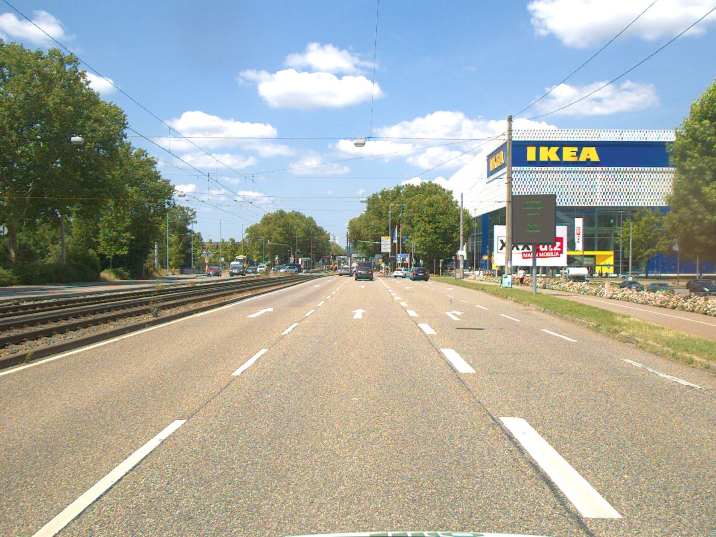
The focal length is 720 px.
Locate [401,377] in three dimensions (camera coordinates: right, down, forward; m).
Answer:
(0.60, 1.41, 9.85)

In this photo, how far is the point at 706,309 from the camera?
953 inches

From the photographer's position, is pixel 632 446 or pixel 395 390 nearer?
pixel 632 446

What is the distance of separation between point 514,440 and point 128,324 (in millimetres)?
13433

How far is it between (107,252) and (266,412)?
2909 inches

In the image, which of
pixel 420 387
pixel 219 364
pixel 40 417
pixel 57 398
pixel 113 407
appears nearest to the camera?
pixel 40 417

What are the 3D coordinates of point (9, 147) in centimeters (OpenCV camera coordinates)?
(-2408, -796, 5098)

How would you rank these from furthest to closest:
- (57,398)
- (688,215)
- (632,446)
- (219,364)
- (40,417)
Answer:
(688,215) → (219,364) → (57,398) → (40,417) → (632,446)

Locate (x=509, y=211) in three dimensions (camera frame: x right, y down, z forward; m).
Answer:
(10.63, -3.81, 50.45)

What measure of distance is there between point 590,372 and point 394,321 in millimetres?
9607

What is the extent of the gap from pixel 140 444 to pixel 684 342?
1109 centimetres

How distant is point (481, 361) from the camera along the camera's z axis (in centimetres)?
1154

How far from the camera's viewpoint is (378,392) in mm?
8652

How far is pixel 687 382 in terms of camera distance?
972 centimetres

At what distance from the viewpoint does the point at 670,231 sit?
27.3 m

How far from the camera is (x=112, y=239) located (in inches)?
3062

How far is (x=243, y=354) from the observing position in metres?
12.3

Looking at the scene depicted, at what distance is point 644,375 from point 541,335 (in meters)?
6.13

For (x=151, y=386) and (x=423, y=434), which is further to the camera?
(x=151, y=386)

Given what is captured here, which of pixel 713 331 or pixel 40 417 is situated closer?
pixel 40 417

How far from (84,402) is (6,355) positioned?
188 inches

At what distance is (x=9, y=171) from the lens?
51272 millimetres

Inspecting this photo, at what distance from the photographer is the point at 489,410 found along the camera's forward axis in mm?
7590
